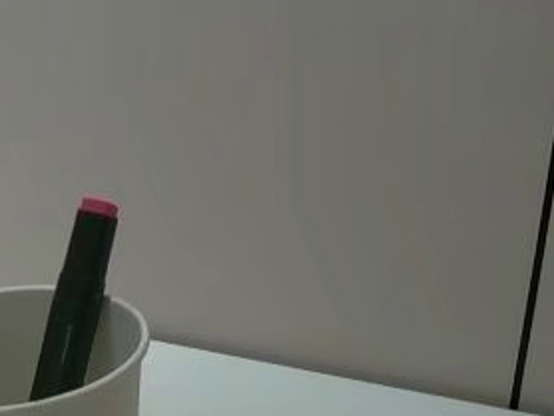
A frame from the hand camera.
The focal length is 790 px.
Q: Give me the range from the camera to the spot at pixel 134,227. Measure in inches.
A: 19 inches
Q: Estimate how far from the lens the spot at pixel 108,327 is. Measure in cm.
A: 28 centimeters
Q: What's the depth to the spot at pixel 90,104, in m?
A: 0.48 meters
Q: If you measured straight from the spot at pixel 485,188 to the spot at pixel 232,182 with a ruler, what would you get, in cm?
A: 14 centimeters
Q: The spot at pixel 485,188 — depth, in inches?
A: 16 inches
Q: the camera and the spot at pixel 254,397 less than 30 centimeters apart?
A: No
